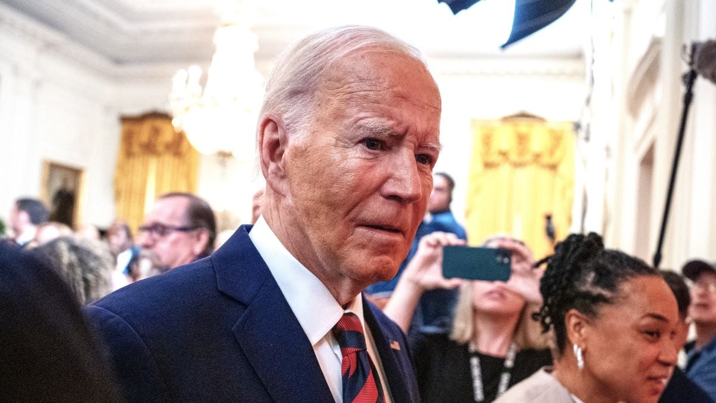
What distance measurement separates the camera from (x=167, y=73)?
1487 cm

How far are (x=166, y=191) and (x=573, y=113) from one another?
7.78m

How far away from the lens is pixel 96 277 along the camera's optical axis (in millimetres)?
2846

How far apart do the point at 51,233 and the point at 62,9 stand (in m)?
7.10

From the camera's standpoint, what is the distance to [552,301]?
2697 mm

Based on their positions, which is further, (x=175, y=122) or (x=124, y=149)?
(x=124, y=149)

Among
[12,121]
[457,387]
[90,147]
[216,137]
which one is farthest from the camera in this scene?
[90,147]

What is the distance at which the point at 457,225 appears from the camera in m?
5.04

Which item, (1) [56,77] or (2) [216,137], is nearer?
(2) [216,137]

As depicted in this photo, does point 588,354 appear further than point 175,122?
No

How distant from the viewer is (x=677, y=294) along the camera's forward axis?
3443 mm

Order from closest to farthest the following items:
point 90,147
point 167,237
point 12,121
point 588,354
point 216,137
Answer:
point 588,354, point 167,237, point 216,137, point 12,121, point 90,147

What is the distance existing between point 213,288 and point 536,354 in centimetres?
225

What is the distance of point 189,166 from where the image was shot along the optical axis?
48.3 feet

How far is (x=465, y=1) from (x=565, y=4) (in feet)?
0.50

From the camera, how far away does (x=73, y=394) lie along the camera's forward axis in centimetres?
46

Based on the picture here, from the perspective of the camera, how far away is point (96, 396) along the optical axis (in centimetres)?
48

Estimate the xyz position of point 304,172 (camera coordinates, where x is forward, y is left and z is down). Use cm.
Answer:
(132, 9, -5)

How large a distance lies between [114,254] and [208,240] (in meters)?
2.89

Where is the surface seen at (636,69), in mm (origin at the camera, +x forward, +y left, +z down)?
(7594, -2822, -1334)

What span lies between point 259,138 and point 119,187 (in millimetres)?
14363

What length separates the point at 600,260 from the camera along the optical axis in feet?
8.73

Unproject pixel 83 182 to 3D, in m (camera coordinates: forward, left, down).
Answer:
(14.49, 5.31, -0.37)
